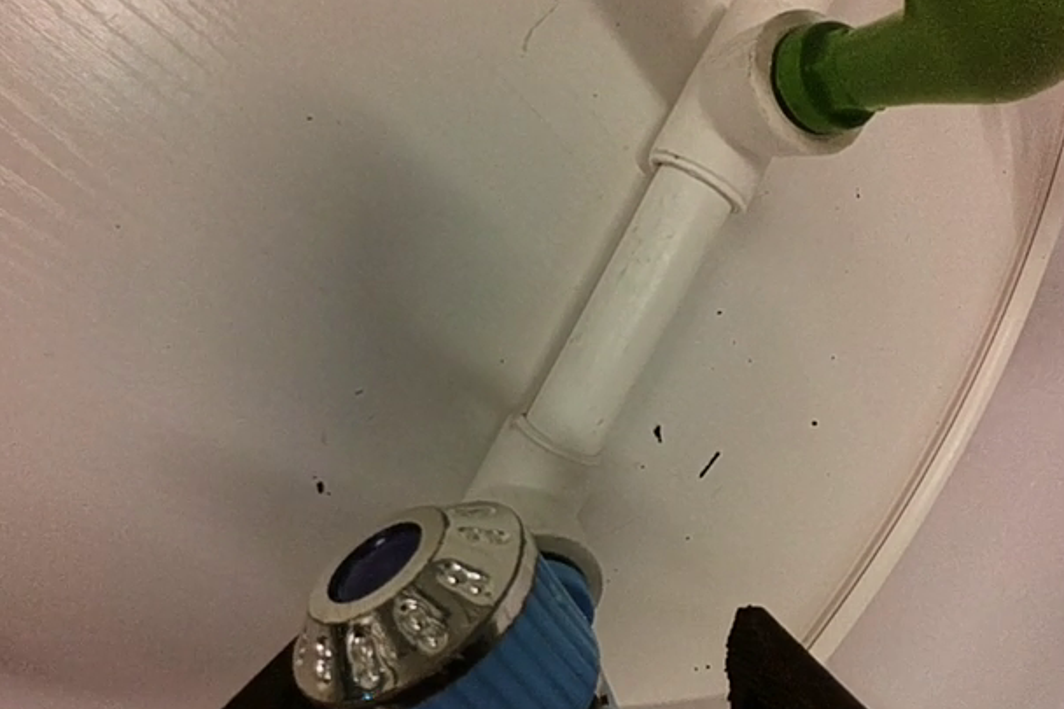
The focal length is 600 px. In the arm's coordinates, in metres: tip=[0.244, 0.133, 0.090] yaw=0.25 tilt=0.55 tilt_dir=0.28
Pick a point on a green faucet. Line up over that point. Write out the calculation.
Green faucet: pixel (1007, 16)
Going straight down, the gripper lands at: (376, 397)
Gap right in the picture ~ 0.064 m
Gap up in the picture ~ 0.102 m
Picture right, in the arm's axes = (cos(yaw), sin(yaw)) = (cos(0.25), sin(0.25)) = (0.969, 0.247)
Picture up, in the arm's axes = (-sin(yaw), cos(yaw)) = (-0.247, 0.969)
Move = gap right * picture right + gap up * picture up = 0.064 * (0.969, 0.247) + 0.102 * (-0.247, 0.969) = (0.037, 0.115) m
Goal = tip + move = (0.244, 0.133) + (0.037, 0.115) = (0.281, 0.248) m
Distance to move = sqrt(0.037**2 + 0.115**2) = 0.121 m
Already lined up (within 0.02 m)? 0.121 >= 0.02, so no
